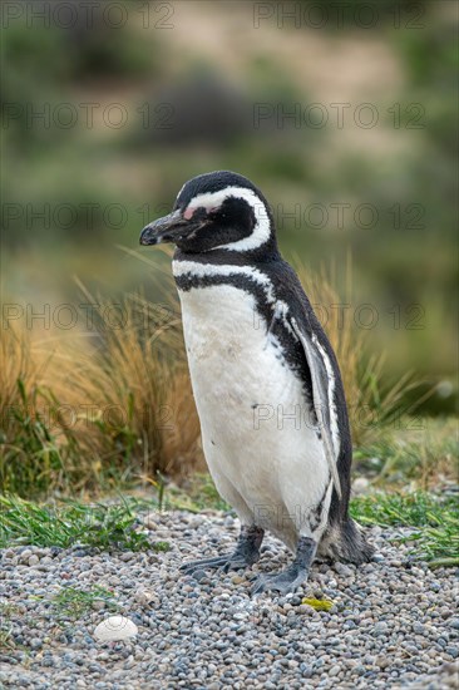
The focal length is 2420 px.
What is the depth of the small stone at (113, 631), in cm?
736.3
